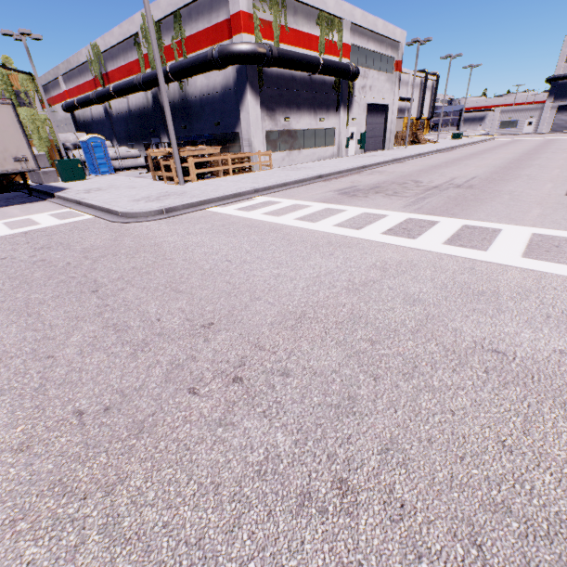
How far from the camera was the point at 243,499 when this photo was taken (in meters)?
2.08

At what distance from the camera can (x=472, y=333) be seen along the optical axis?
3.63 meters

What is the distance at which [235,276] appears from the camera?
5516 millimetres

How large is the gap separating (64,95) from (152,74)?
2490 centimetres

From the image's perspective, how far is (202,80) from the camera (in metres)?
21.3

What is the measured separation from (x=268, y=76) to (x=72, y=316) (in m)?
21.1

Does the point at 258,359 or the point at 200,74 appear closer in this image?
the point at 258,359

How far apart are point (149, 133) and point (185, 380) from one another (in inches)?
1246

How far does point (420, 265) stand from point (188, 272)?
439 centimetres

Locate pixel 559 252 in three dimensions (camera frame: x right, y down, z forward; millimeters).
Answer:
(5286, -584, 5711)

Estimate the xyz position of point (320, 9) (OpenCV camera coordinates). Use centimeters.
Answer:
(267, -1966, 2158)

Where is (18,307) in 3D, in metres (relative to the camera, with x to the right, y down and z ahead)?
(-4.34, 0.40, 4.84)

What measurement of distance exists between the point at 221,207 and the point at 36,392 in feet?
29.5

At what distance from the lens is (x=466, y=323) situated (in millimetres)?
3824

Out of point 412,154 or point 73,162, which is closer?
point 73,162

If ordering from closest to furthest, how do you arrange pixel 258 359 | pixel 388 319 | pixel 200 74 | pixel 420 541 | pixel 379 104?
pixel 420 541 → pixel 258 359 → pixel 388 319 → pixel 200 74 → pixel 379 104

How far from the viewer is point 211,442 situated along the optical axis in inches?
98.2

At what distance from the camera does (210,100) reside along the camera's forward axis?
70.6 feet

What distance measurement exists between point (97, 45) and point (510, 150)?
1553 inches

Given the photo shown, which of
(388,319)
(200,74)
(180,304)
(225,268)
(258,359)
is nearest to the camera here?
(258,359)

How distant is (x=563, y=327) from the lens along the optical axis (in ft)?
12.0

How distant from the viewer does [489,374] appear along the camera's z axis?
3.02 m

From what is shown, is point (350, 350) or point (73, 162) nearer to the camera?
point (350, 350)
